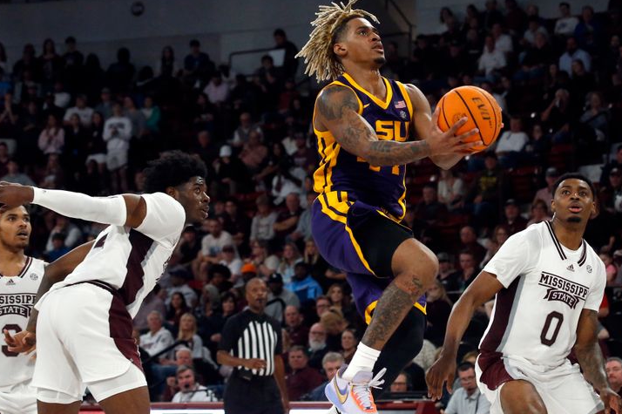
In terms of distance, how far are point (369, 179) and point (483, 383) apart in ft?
6.60

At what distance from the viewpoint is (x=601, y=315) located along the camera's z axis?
423 inches

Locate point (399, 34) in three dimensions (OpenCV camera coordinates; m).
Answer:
(1.82, -3.54, 20.72)

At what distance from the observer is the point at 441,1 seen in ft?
67.3

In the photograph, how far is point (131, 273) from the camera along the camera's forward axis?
222 inches

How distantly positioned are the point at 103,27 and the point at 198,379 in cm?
1315

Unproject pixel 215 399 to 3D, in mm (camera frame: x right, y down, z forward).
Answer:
(-1112, 2244, 11731)

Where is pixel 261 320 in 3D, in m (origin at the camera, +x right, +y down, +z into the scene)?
(-0.49, 1.14, 10.10)

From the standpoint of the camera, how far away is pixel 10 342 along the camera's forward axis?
236 inches

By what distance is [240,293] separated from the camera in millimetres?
14027

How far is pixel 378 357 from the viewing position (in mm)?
5450

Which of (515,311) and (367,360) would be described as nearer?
(367,360)

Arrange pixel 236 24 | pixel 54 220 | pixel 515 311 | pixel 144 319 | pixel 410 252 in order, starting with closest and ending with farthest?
pixel 410 252
pixel 515 311
pixel 144 319
pixel 54 220
pixel 236 24

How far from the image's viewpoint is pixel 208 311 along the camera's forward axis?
1405cm

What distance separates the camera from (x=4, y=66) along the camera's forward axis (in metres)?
22.7

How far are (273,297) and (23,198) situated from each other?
8.66 m

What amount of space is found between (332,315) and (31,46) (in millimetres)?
12879

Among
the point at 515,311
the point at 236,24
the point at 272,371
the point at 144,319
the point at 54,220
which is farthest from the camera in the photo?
the point at 236,24

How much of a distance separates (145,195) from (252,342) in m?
4.50

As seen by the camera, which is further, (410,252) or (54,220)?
(54,220)

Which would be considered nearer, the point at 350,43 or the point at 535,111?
the point at 350,43

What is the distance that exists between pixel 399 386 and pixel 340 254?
5.59 metres

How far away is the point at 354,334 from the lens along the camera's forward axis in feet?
37.6
